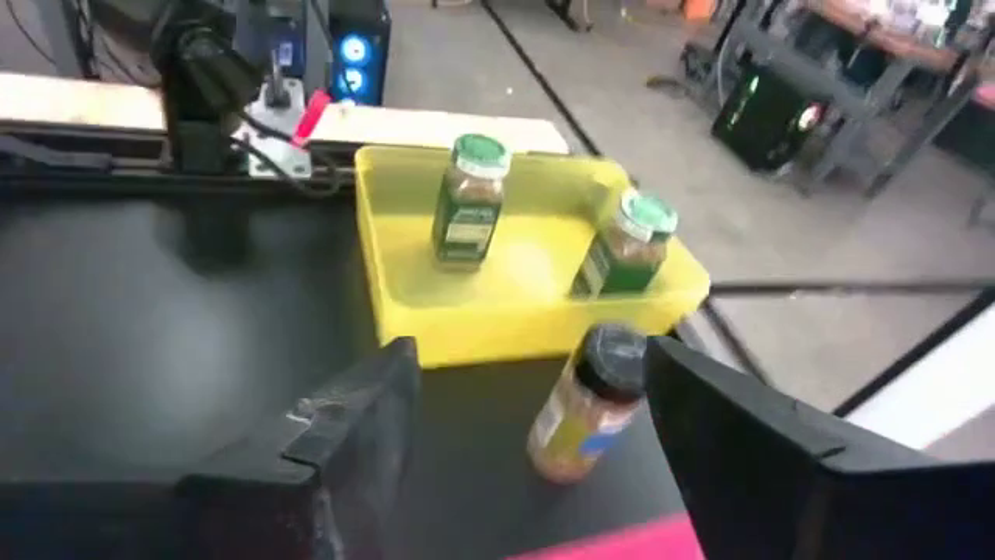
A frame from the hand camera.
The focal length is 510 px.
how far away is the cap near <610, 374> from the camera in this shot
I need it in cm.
25.1 cm
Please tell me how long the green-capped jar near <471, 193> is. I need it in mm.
108 mm
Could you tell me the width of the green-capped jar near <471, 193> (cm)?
4.6 cm
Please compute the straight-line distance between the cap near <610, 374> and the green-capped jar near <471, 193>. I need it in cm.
18.2 cm
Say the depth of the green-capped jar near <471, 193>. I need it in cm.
37.5 cm
